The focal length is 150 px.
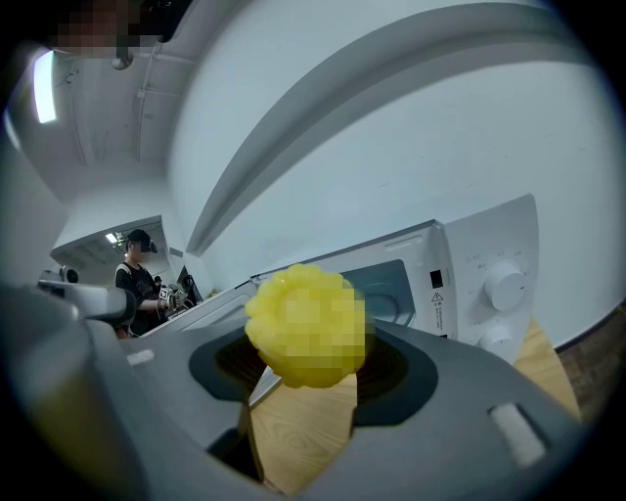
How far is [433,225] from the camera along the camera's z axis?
0.124m

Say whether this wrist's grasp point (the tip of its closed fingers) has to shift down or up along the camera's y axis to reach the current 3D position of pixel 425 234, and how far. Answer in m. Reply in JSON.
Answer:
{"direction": "up", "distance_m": 0.067}

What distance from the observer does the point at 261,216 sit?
84.2 cm

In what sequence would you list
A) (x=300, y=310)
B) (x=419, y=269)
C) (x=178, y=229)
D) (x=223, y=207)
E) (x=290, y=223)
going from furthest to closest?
(x=178, y=229) → (x=223, y=207) → (x=290, y=223) → (x=419, y=269) → (x=300, y=310)

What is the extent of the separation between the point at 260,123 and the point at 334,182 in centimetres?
38.4

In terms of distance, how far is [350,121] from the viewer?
439 mm

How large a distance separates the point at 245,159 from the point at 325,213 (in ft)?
1.672

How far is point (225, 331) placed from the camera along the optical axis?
6.1cm

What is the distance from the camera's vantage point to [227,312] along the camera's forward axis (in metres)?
0.256

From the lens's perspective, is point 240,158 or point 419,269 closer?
point 419,269

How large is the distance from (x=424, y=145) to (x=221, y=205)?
1.315m

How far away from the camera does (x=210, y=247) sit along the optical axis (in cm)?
149.5

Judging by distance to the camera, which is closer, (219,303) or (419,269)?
(419,269)

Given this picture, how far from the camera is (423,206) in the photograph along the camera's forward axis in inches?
15.85

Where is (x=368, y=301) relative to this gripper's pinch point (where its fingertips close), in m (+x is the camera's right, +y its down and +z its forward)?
(0.168, 0.104, 0.289)

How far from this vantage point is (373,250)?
6.72 inches

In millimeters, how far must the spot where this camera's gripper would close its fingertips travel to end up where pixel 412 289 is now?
140

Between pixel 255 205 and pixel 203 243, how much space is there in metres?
1.296

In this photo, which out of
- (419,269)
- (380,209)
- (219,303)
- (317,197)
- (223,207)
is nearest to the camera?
(419,269)

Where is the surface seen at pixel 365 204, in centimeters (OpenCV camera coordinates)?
(19.2, -15.7, 50.8)

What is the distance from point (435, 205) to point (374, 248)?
15.80 inches

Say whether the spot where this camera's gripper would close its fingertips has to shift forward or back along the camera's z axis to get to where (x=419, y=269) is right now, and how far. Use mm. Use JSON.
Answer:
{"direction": "forward", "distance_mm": 41}

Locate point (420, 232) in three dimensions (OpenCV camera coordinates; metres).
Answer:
(0.114, -0.016, 0.136)

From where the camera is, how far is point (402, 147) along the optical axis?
382mm

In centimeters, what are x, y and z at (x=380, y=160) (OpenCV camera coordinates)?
(23.3, -29.3, 43.4)

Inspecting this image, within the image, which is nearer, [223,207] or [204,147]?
[204,147]

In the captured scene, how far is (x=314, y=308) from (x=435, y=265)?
153 mm
